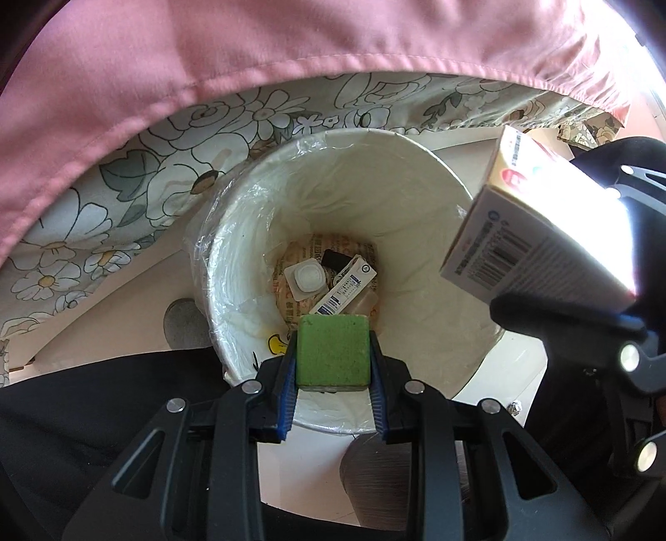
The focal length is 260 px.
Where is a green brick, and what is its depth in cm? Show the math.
Pixel: (334, 344)
Endpoints: (296, 352), (369, 352)
Size in pixels = 369 - 296 = 73 px
Actual size ≈ 2.8 cm
Depth = focal length * actual size / size in pixels = 260 * 2.8 / 73 = 10.0 cm
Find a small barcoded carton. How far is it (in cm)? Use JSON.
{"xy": [542, 232], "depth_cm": 4.3}
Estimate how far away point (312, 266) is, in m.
0.402
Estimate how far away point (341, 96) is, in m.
0.129
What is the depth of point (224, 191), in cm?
16.5
